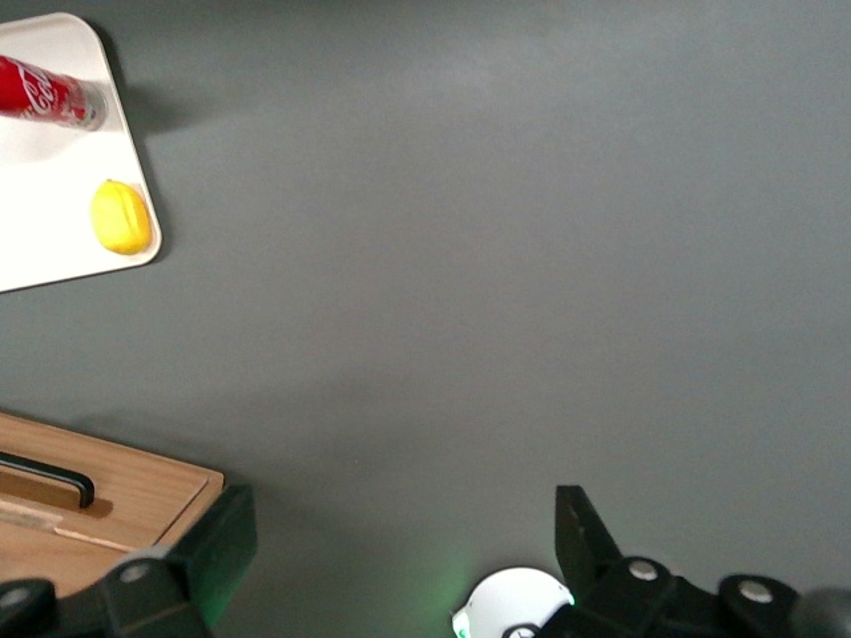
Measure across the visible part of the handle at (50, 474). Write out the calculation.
True span ≈ 10.6 cm
Opposite edges: (10, 453), (94, 497)
Apparent span = √((94 − 10)² + (497 − 453)²) = 95 px
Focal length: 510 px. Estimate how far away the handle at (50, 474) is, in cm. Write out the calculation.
Distance from the camera = focal length × true span ÷ apparent span = 510 × 10.6 ÷ 95 = 56.9 cm
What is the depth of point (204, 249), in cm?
60.7
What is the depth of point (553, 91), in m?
0.572
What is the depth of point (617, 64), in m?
0.567
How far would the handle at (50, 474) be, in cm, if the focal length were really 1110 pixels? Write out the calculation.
Distance from the camera = focal length × true span ÷ apparent span = 1110 × 10.6 ÷ 95 = 123.9 cm
